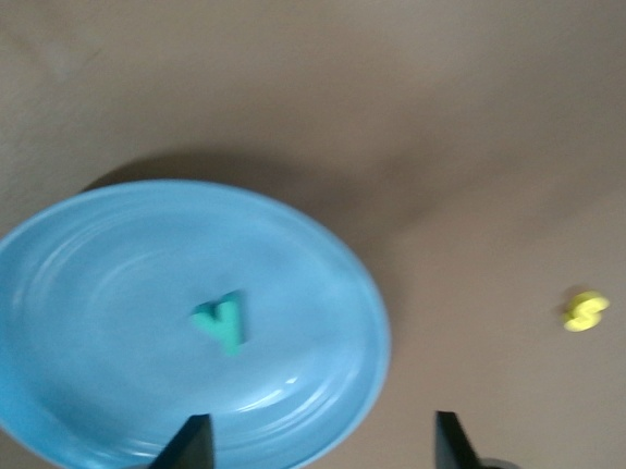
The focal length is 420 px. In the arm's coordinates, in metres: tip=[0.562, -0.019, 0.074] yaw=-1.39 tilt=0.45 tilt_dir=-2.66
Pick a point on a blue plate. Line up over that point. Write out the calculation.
Blue plate: pixel (348, 326)
Going straight down, the gripper lands at: (311, 313)
Error right in the picture: about 0.020 m
Error up in the picture: about -0.009 m
Picture right, in the arm's axes = (cos(yaw), sin(yaw)) = (cos(-1.39), sin(-1.39)) = (0.180, -0.984)
Picture up, in the arm's axes = (-sin(yaw), cos(yaw)) = (0.984, 0.180)
Move = error right * picture right + error up * picture up = 0.020 * (0.180, -0.984) + (-0.009) * (0.984, 0.180) = (-0.005, -0.021) m
Goal = tip + move = (0.562, -0.019) + (-0.005, -0.021) = (0.557, -0.040) m
Length of the move = sqrt((-0.005)^2 + (-0.021)^2) = 0.022 m
Lined up to begin with (within 0.02 m)? 0.022 >= 0.02, so no
